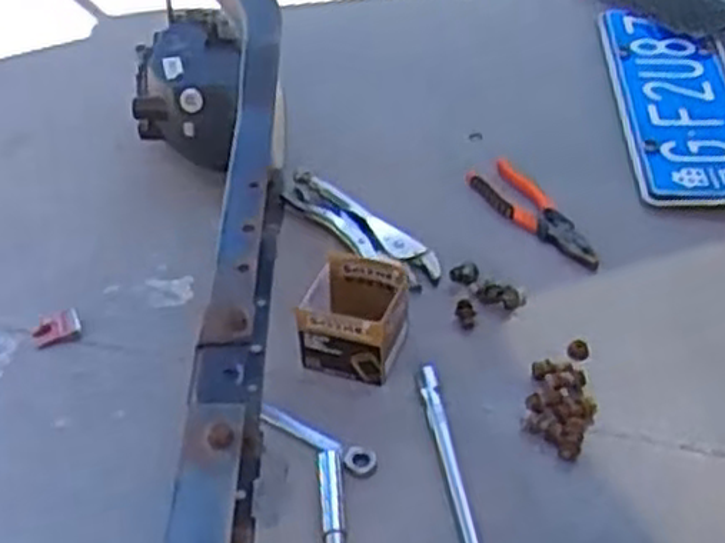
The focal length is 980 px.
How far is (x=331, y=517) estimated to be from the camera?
79.2 centimetres

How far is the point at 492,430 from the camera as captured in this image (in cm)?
86.5

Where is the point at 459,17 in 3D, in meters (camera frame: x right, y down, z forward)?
(0.136, -0.355, 1.373)

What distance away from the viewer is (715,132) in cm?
115.5

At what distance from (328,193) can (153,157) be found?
22.1 centimetres

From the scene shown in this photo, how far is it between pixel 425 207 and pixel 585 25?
394 millimetres

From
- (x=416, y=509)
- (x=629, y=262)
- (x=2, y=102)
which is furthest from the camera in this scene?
(x=2, y=102)

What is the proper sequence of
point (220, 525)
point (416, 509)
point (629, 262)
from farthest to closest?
point (629, 262), point (416, 509), point (220, 525)

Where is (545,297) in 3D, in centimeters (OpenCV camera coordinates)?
(18.3, 2.7, 98.0)

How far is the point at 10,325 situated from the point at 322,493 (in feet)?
1.229

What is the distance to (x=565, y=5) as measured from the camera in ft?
4.508

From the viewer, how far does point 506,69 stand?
4.160 feet

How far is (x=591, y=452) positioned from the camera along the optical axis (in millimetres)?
841

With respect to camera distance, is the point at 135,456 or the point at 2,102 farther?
the point at 2,102

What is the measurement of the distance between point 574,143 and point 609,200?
0.117m

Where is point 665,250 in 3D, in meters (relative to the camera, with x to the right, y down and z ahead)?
(0.318, -0.022, 1.020)

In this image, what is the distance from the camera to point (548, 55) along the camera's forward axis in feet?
4.197

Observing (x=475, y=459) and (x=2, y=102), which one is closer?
(x=475, y=459)

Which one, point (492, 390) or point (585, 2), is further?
point (585, 2)

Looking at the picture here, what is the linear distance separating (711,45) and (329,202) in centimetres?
58.1

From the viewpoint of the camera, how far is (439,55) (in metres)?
1.315

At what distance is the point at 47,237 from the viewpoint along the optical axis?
1.078 metres

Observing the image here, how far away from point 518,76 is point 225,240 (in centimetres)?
61.1
